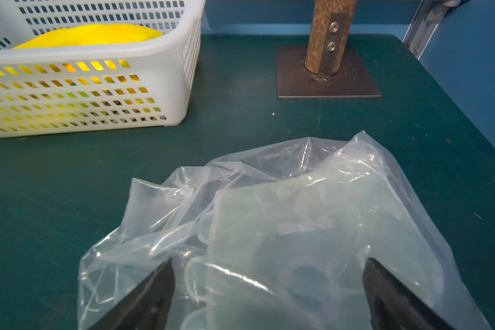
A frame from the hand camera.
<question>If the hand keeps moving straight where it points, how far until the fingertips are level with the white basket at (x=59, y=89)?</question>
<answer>About 15.2 centimeters.</answer>
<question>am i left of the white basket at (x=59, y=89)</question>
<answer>No.</answer>
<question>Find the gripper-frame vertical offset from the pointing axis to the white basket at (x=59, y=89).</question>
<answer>Up 5.9 centimeters.</answer>
